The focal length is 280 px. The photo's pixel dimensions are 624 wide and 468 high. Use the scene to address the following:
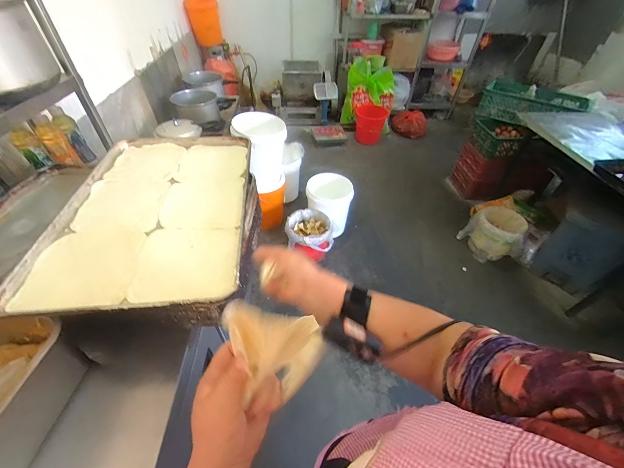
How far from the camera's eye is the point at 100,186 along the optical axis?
0.697 metres

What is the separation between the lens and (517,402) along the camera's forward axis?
0.746 ft

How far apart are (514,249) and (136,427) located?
2.059 metres

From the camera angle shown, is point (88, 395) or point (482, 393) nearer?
point (482, 393)

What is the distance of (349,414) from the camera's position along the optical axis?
4.082ft

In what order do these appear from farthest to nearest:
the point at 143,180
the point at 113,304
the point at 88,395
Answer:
1. the point at 143,180
2. the point at 88,395
3. the point at 113,304

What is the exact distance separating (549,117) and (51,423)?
2613mm

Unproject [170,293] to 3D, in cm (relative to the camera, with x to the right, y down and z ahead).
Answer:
(-26.1, 11.0, 50.8)

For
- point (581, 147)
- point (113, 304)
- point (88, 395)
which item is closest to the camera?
point (113, 304)

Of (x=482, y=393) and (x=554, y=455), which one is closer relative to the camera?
(x=554, y=455)

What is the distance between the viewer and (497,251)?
182.7cm

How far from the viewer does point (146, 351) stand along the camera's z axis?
0.671m

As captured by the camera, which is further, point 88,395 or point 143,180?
point 143,180

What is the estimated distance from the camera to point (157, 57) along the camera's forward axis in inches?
84.41

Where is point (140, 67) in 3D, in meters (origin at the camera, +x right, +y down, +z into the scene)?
(-1.230, -1.190, 1.974)

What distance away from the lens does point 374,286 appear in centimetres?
174.1

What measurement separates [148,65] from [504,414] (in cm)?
263.7

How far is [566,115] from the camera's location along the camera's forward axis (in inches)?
66.94

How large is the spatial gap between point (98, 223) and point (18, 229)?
24.3 cm

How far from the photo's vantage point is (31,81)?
2.564 ft

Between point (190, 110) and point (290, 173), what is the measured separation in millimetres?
874

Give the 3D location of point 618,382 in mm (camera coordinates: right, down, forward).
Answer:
(207, 100, 186)

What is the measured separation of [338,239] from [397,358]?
4.899 feet
